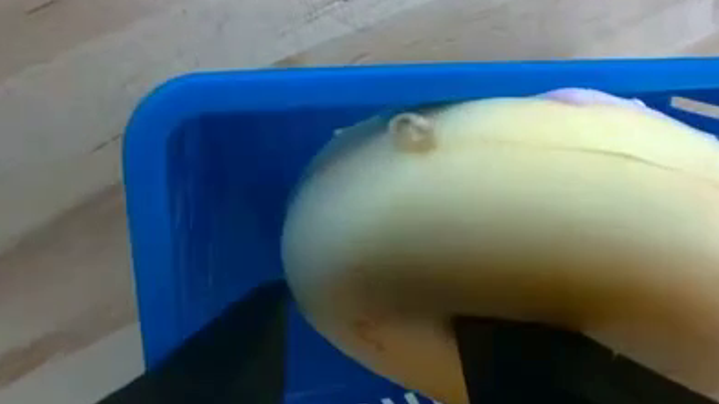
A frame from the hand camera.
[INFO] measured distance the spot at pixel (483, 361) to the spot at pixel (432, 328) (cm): 1.1
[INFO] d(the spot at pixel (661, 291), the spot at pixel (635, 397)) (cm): 1.7
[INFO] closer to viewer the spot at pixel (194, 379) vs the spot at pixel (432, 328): spot at pixel (194, 379)
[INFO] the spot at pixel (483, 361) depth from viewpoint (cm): 9.2
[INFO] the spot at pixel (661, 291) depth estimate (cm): 7.8
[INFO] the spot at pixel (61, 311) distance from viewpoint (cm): 12.1
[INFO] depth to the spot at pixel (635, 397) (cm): 6.7
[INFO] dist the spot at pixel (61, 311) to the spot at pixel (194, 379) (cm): 7.1
